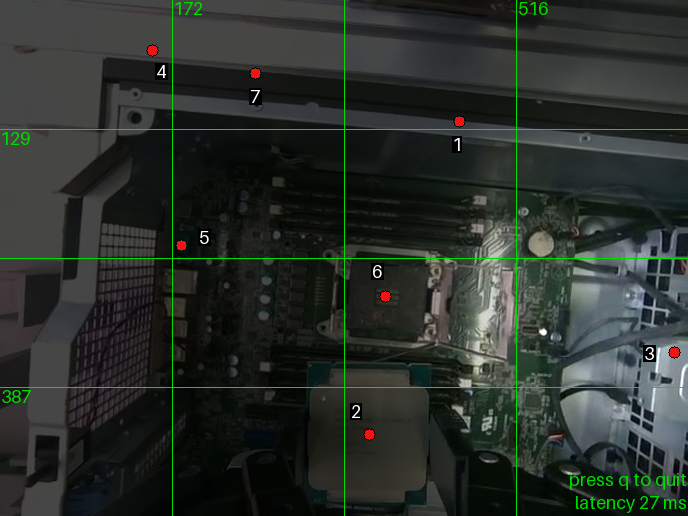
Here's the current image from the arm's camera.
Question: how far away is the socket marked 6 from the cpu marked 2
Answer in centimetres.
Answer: 18.5

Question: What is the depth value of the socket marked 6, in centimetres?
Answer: 32.8

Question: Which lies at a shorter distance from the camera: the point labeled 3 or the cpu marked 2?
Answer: cpu marked 2

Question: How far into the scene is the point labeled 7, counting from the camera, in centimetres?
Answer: 17.5

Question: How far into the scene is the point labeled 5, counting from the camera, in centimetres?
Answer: 31.8

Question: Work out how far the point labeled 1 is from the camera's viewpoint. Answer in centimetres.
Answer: 17.8

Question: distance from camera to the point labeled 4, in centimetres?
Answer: 33.9

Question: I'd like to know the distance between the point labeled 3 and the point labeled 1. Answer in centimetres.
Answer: 20.0

